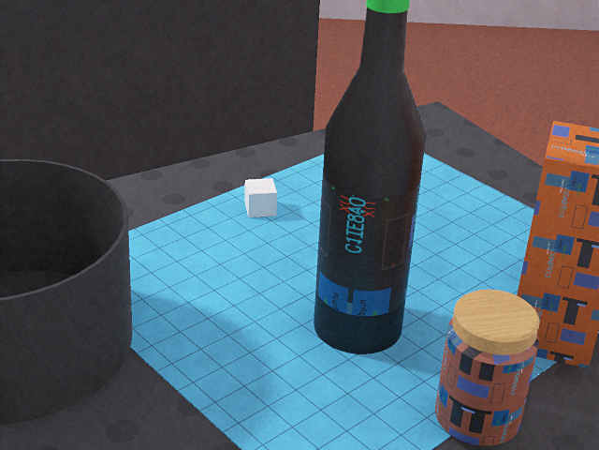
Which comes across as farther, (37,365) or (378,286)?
(378,286)

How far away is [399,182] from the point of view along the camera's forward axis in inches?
27.37

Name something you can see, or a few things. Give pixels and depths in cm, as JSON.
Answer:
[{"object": "box", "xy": [565, 247], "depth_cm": 72.4}, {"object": "jar", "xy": [487, 367], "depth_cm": 65.0}]

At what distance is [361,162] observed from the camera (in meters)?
0.684

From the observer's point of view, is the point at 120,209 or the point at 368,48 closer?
the point at 368,48

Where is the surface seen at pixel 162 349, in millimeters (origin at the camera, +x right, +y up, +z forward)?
(-113, -102, 774)

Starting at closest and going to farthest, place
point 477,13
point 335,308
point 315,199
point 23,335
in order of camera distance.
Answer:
1. point 23,335
2. point 335,308
3. point 315,199
4. point 477,13

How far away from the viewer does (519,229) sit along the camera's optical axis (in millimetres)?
952

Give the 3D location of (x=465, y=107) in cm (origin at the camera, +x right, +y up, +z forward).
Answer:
(58.4, 41.3, 331.2)

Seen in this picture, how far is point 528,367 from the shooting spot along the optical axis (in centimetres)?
66.1

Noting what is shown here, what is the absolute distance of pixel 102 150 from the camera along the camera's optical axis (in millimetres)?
1343

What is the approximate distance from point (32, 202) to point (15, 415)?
202 mm

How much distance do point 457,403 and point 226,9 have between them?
816 millimetres

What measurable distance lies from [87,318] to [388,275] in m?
0.233

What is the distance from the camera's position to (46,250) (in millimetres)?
841

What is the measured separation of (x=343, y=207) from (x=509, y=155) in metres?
0.436

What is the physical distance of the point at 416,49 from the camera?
3749 mm

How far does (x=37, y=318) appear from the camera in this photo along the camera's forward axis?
2.147 feet
